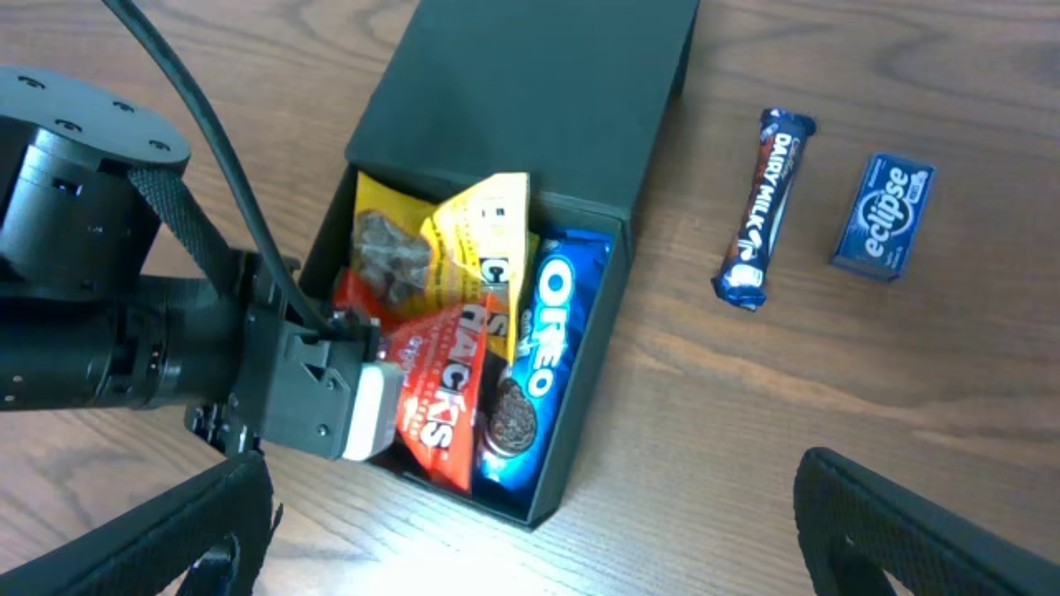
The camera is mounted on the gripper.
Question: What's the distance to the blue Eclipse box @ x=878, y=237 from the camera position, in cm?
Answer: 33.4

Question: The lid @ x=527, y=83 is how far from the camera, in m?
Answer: 0.354

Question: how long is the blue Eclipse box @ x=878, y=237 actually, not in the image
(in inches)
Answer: 3.1

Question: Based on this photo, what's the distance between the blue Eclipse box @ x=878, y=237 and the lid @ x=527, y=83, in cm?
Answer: 24.4

